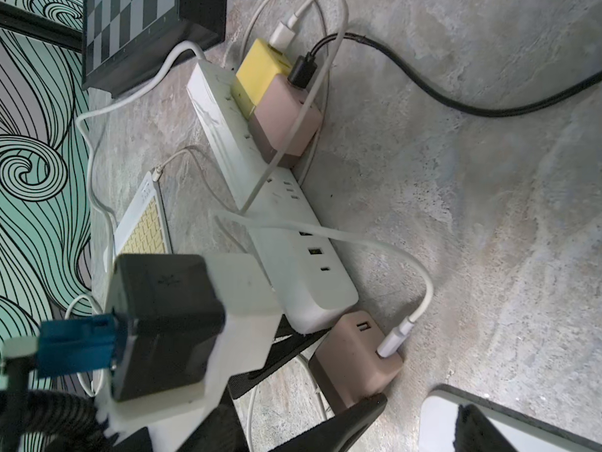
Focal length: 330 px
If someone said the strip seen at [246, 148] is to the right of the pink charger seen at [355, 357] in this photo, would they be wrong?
Yes.
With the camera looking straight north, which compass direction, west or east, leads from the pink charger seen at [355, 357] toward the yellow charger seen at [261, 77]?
West.
